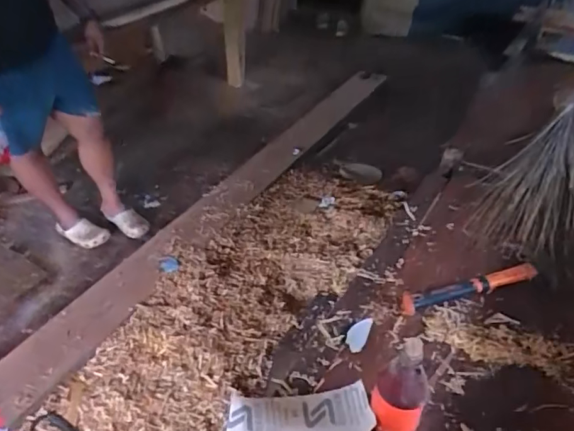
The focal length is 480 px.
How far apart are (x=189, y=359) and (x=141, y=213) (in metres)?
1.037

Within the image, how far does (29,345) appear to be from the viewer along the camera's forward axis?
1.627 meters

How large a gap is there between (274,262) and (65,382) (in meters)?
0.871

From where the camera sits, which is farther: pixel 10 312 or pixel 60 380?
pixel 10 312

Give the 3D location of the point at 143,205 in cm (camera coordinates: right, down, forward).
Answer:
(-74.6, -5.4, 243.8)

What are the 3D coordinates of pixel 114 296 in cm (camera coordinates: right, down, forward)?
(-66.8, 31.2, 181.3)

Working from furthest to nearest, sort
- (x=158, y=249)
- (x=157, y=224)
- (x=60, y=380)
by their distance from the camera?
(x=157, y=224)
(x=158, y=249)
(x=60, y=380)

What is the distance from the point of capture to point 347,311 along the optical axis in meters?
0.870

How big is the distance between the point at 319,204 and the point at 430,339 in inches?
57.82

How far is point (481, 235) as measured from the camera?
1020mm

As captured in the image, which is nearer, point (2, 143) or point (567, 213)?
point (567, 213)

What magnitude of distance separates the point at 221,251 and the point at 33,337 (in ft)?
2.523

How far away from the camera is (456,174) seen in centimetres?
123.1

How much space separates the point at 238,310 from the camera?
5.707ft

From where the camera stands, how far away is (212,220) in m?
2.123

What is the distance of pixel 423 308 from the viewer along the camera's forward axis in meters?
0.863

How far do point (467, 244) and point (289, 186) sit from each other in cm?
139.1

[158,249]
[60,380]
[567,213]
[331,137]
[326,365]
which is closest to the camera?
[326,365]

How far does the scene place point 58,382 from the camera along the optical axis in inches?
59.86

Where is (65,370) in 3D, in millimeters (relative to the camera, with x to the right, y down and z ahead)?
(-735, 513, 1552)

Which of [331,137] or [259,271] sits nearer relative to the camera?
[259,271]

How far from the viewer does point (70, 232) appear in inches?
84.31

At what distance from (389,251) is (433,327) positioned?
20.0cm
